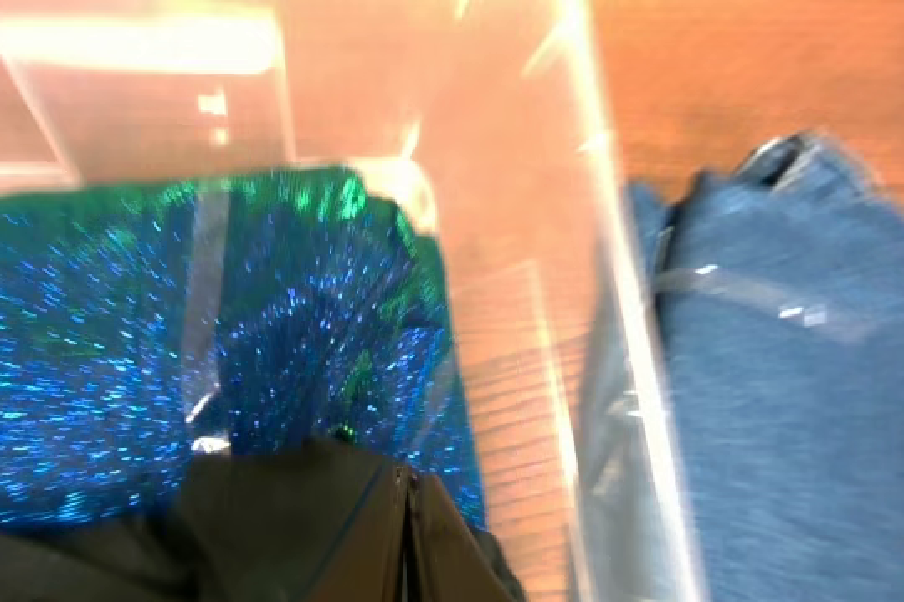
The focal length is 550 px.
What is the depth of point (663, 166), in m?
0.336
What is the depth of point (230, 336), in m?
0.207
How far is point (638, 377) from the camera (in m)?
0.262
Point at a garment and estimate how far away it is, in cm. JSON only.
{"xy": [119, 325], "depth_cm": 20.3}
